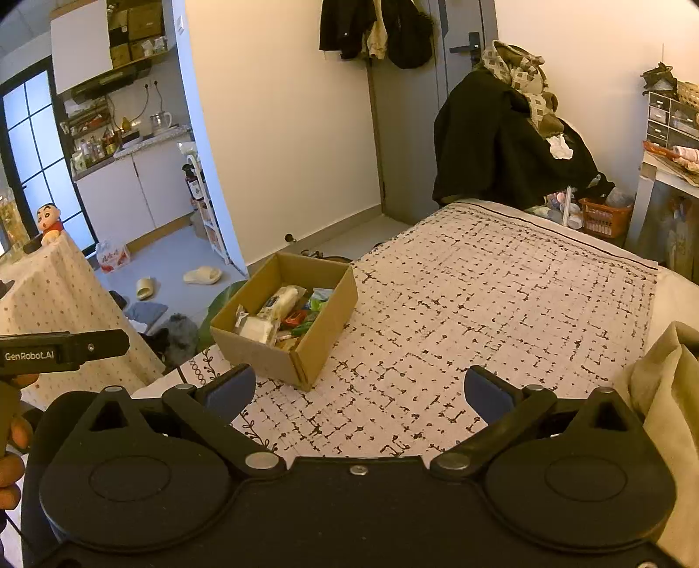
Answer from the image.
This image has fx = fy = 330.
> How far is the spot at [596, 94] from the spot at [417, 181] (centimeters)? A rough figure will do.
103
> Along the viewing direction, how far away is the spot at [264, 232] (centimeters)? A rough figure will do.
150
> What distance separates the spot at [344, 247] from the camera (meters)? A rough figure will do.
1.67
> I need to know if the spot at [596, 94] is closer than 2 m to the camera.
yes
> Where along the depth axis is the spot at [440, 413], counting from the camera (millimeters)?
373
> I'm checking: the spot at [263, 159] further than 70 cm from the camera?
yes
